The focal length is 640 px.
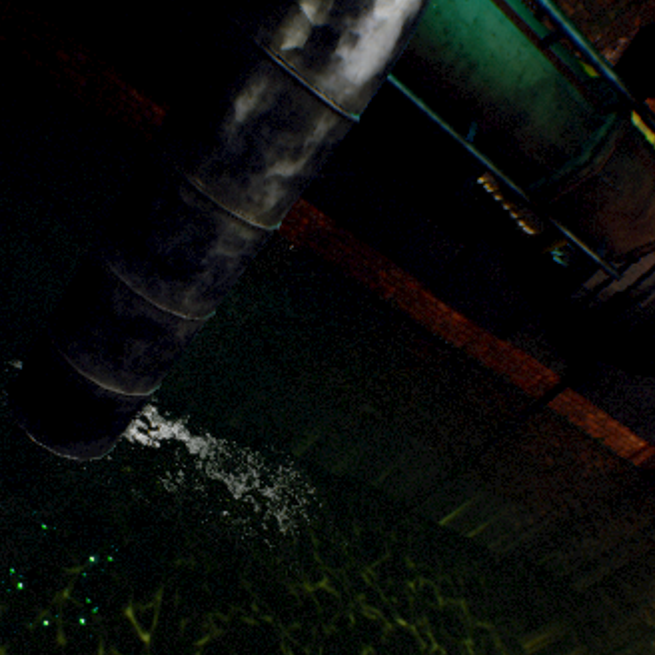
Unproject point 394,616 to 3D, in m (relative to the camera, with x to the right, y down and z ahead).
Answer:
(1.16, 5.05, 10.74)

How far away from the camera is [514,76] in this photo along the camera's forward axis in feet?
20.7

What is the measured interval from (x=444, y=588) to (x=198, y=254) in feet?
36.8

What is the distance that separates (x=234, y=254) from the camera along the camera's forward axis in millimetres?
2715

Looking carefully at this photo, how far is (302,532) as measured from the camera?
33.9 feet

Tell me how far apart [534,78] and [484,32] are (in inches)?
25.2

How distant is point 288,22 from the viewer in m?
2.34

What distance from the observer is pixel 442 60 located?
6102mm

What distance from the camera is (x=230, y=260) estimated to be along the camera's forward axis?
2.73m

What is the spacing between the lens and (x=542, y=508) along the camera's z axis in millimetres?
13010

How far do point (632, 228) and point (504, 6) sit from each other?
2804mm

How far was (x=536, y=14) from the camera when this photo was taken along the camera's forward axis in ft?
34.0

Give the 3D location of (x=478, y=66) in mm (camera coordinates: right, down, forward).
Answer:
(1174, -2083, 6172)

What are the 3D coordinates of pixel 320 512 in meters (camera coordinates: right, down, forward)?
(-0.14, 3.27, 10.92)

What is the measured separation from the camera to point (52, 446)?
2.98m

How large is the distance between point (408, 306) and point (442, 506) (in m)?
4.69
